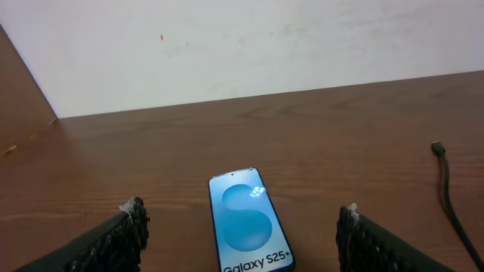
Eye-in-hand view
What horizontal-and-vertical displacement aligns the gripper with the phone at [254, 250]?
right 1.1 centimeters; down 14.4 centimeters
